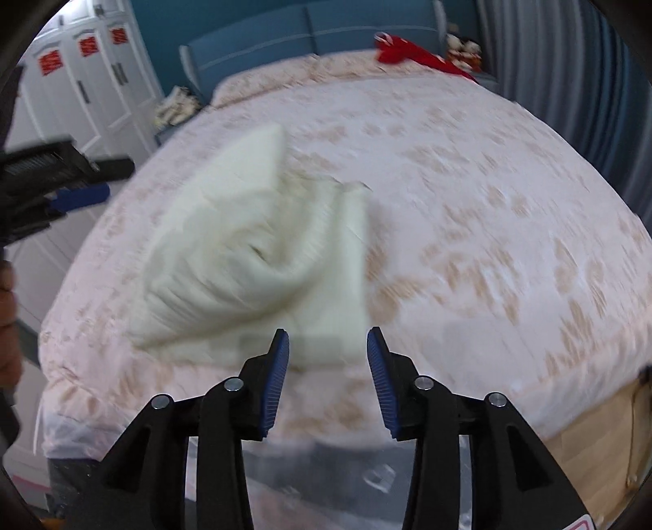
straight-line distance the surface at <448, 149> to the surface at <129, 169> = 0.567 metres
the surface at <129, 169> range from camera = 0.126 metres
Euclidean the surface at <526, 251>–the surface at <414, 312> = 0.200 metres
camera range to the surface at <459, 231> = 0.317 metres
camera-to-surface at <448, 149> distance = 0.464 metres
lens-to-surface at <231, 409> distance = 0.067 metres
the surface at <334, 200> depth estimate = 0.290 metres
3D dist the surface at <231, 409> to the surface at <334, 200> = 0.260 metres
